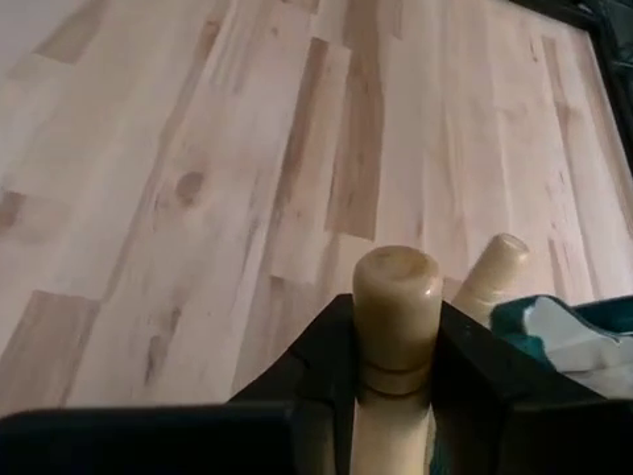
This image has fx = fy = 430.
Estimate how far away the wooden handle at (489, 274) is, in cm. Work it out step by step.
Actual size ≈ 1.6 cm
Opposite edges: (475, 266), (508, 286)
Size in pixels = √((508 − 475)² + (286 − 266)²) = 39 px
Depth = focal length × actual size ÷ size in pixels = 430 × 1.6 ÷ 39 = 17.6 cm
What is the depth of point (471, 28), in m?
0.562
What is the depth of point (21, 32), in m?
0.350
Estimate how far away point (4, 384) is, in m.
0.239
